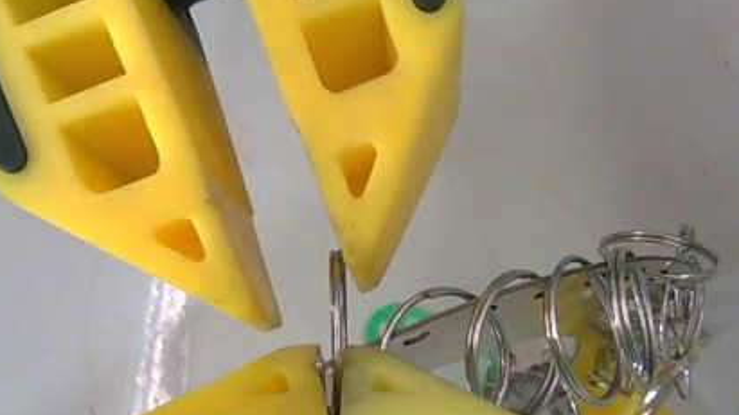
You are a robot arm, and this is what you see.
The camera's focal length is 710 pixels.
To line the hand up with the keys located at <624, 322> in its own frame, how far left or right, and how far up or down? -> right by 78 millimeters and down by 58 millimeters
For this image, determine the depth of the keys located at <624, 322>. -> 189 millimeters
